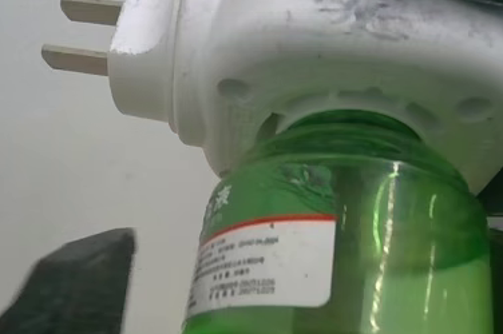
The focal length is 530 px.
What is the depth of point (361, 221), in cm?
6.5
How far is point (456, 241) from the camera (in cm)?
6.8
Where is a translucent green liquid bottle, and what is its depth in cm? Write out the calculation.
Position in the image: (341, 290)
Edges: (201, 239), (488, 275)
Apparent size = sqrt((488 - 201)^2 + (275 - 239)^2) = 289 px
True size ≈ 4.0 cm
Distance from the camera = focal length * true size / apparent size = 530 * 4.0 / 289 = 7.3 cm
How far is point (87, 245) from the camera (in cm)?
8.0
